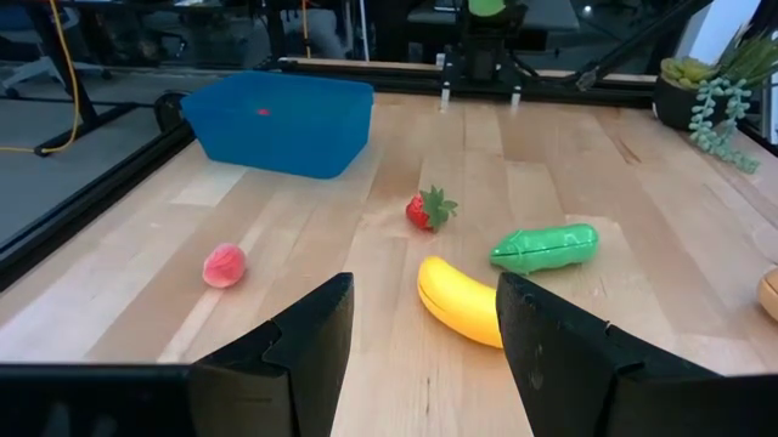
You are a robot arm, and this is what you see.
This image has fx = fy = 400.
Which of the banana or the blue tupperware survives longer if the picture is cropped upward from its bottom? The blue tupperware.
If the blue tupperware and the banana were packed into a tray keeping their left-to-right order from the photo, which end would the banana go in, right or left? Right.
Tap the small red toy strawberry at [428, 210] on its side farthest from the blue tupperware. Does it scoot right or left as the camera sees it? Left.
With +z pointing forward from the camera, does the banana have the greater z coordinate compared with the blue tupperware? No.
